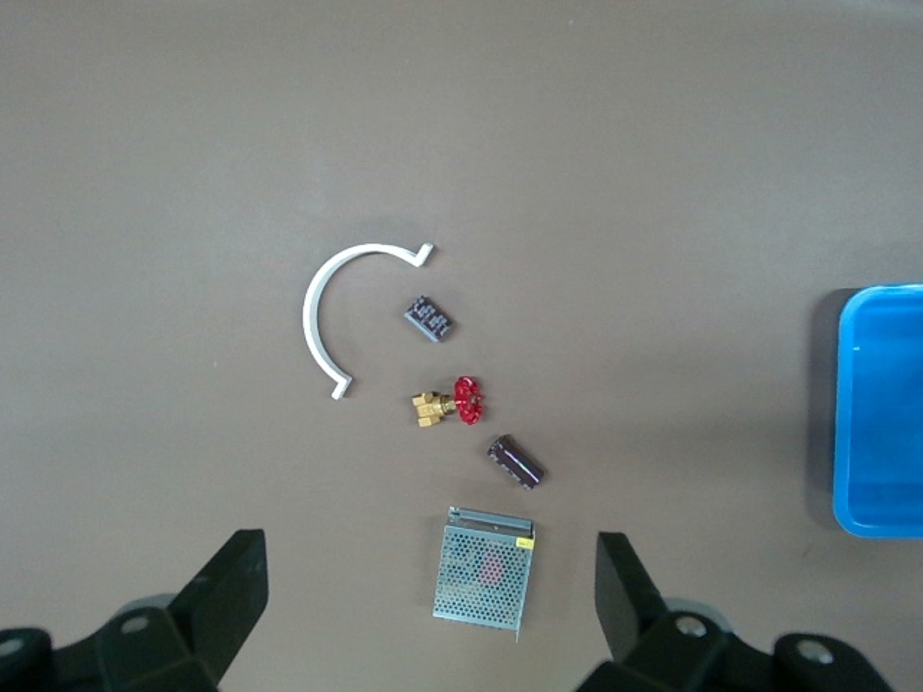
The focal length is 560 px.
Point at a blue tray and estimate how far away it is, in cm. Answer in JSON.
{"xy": [880, 364], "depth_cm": 58.7}
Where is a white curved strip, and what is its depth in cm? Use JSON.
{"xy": [312, 299], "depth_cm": 61.7}
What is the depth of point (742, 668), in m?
0.10
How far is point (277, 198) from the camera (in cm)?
62.5
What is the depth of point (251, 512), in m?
0.67
